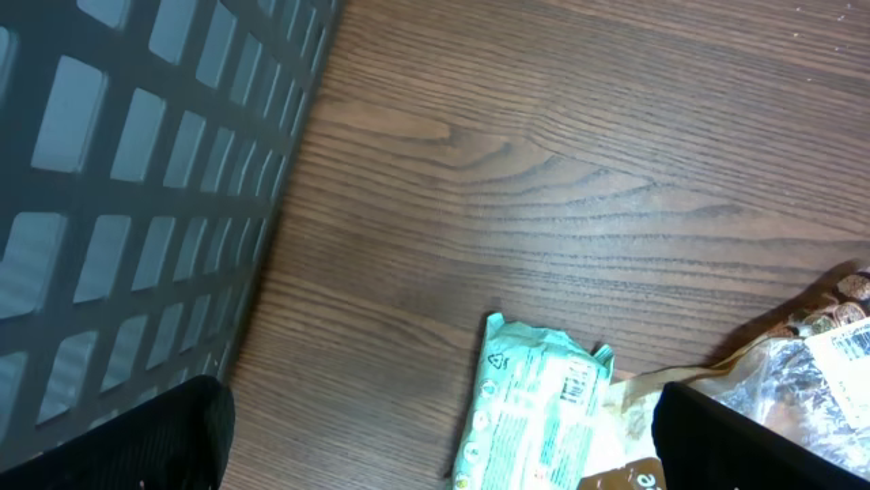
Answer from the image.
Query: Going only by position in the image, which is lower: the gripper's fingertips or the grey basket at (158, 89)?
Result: The gripper's fingertips are lower in the image.
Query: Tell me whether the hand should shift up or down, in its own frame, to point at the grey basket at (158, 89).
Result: Move up.
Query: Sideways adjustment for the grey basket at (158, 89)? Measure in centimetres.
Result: It comes to 8.2 cm to the left.
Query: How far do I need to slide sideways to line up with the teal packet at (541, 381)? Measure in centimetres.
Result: 6.2 cm to the right.
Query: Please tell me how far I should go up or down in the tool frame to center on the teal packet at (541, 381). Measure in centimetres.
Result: Move the gripper 11.2 cm down.
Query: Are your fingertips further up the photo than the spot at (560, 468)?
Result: Yes.
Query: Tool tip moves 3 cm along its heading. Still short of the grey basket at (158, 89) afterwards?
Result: yes
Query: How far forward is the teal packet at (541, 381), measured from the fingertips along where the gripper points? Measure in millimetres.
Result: Estimated 126 mm.
